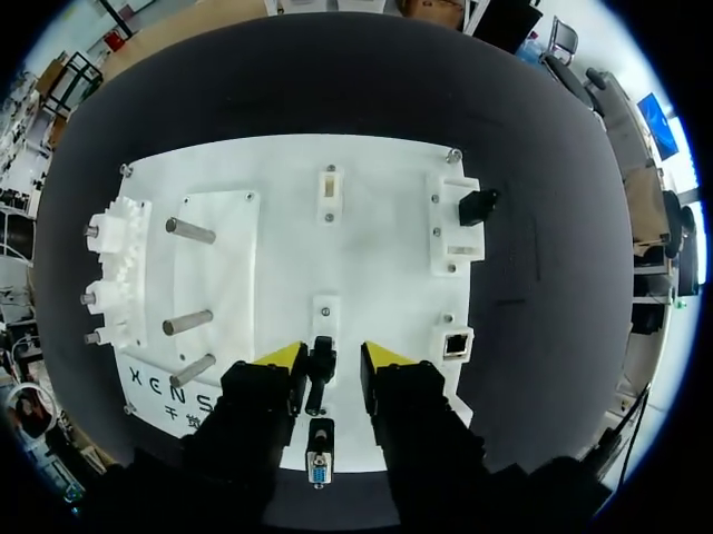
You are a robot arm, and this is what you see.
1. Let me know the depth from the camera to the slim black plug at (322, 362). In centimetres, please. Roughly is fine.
9 centimetres
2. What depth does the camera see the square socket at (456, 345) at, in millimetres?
120 millimetres
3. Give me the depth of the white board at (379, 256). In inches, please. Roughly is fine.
6 inches
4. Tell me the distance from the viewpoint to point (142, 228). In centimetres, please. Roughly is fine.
13 centimetres
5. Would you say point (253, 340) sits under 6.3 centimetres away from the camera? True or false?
false
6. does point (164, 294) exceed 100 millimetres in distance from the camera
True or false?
true
